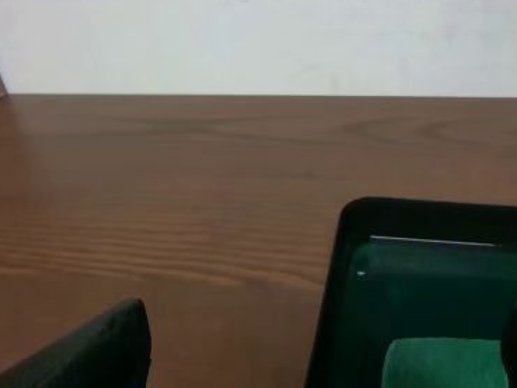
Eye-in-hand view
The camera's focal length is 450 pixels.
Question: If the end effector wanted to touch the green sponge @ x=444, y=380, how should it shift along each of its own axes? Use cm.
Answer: right 5.9 cm / down 12.3 cm / forward 8.3 cm

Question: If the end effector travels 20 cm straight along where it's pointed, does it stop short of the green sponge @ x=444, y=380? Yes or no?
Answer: no

